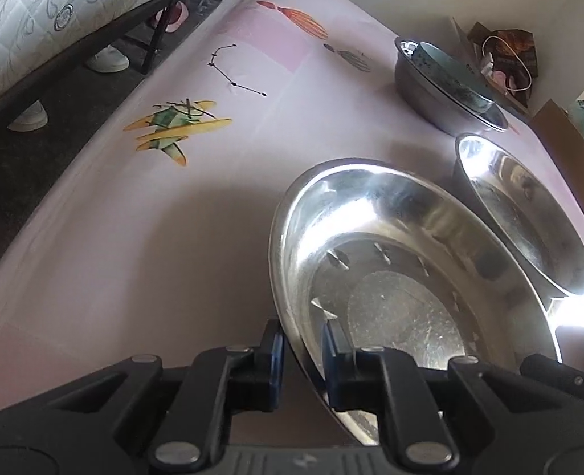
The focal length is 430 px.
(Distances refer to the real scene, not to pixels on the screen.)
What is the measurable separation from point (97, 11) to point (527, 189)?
2.244 feet

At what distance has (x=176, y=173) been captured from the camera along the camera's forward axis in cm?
21.4

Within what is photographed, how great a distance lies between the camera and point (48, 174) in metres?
0.715

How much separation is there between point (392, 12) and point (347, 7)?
1354mm

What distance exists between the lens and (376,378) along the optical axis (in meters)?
0.096

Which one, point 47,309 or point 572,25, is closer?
point 47,309

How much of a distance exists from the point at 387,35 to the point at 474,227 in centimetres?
51.8

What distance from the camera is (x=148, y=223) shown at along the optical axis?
0.189 metres

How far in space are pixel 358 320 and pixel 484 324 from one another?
87 millimetres

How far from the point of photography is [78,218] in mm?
177

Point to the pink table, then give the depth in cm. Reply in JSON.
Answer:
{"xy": [186, 212], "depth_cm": 20.3}

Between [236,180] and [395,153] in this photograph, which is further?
[395,153]

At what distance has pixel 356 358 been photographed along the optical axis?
106mm

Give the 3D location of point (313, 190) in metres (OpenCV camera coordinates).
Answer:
(0.009, -0.021, 0.188)

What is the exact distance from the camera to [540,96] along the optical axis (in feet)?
4.943

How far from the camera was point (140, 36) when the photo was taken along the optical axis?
1.073m

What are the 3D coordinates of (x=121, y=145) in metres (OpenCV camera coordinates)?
(-0.094, -0.050, 0.217)

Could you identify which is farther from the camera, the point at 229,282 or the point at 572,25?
the point at 572,25

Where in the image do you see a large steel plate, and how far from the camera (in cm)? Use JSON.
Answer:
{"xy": [408, 275], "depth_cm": 21.9}
